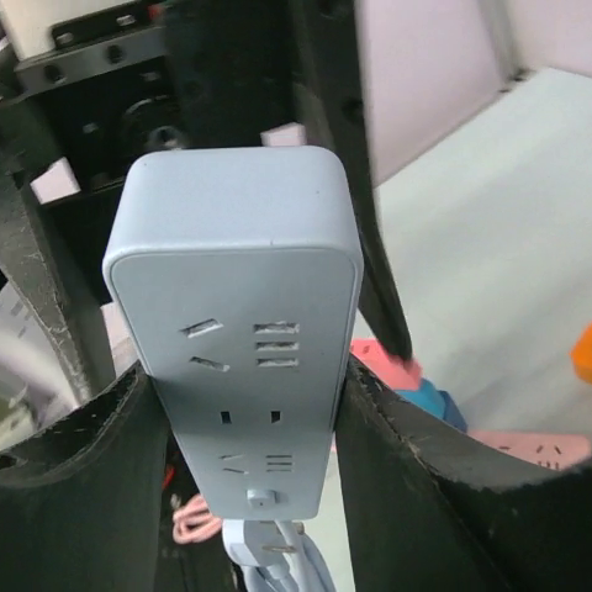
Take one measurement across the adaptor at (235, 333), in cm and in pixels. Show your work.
Real size ≈ 4.1 cm
Edge pixels: (131, 333), (350, 333)
Size in the image = 350 - 131 = 219 px
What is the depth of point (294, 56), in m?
0.179
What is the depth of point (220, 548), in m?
0.584
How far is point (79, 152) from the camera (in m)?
0.186
